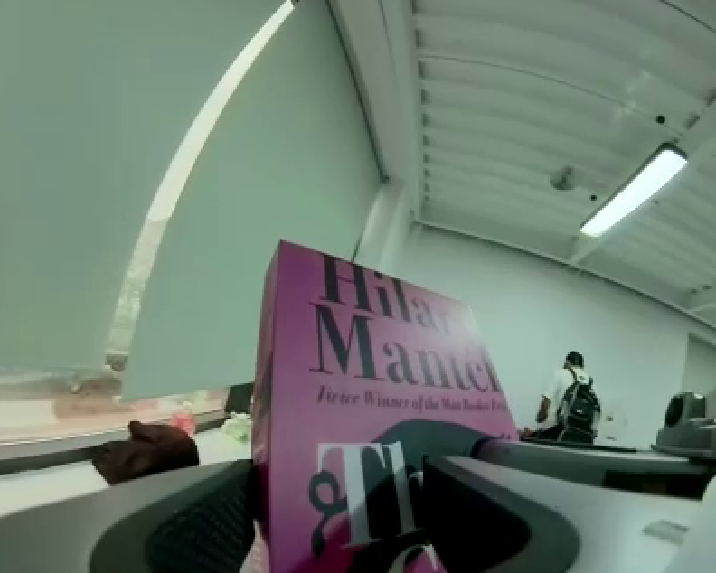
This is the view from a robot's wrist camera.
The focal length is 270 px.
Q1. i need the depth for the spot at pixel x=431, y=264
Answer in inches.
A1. Around 132.0 in

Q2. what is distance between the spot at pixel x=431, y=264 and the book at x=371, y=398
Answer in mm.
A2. Around 3378 mm

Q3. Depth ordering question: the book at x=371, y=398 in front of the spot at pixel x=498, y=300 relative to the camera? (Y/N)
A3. Y

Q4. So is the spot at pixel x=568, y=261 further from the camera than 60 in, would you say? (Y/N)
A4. Y

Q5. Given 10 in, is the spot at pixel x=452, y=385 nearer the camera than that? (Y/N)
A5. Y

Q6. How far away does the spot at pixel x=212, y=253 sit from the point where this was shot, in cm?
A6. Around 91.3 cm

